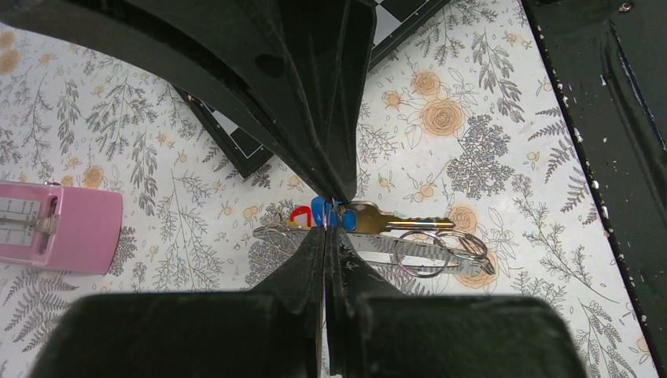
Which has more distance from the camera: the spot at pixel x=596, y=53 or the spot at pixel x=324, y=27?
the spot at pixel x=596, y=53
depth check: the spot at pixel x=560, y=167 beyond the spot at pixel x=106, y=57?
no
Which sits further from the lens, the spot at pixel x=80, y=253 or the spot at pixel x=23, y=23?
the spot at pixel x=80, y=253
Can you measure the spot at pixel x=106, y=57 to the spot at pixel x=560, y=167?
557 millimetres
